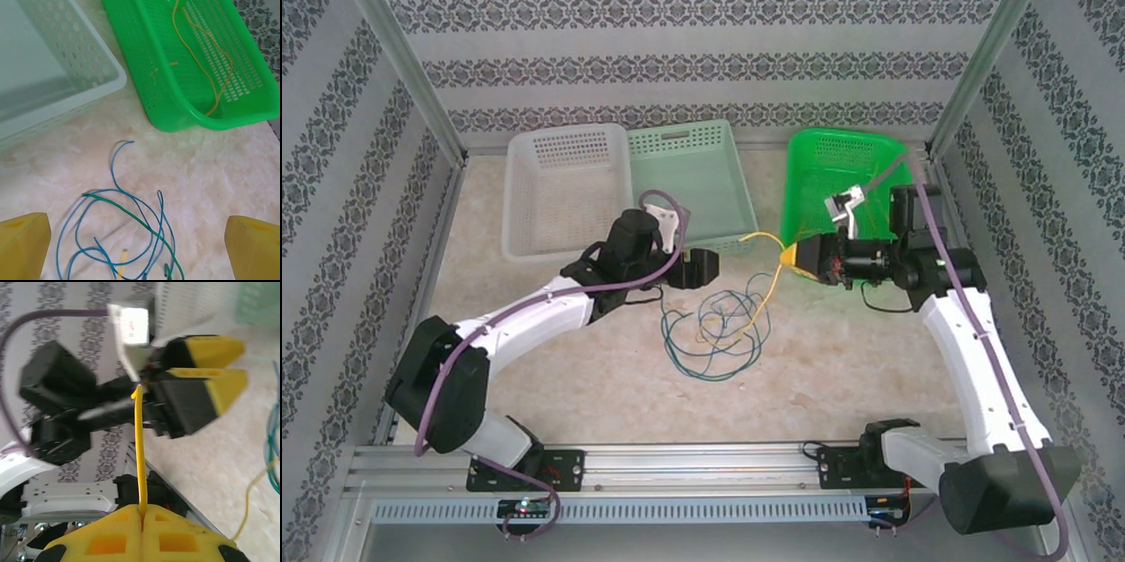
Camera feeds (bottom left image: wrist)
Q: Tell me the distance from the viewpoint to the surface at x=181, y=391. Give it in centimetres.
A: Approximately 20.0cm.
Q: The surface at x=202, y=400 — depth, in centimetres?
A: It's 19.9cm away.
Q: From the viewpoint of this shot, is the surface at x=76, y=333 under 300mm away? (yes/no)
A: no
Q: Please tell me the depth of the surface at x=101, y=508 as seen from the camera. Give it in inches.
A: Its depth is about 20.9in.
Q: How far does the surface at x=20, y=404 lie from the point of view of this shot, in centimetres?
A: Roughly 74.4cm.
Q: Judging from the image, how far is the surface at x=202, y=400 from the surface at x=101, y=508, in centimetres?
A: Straight line: 41.6cm.
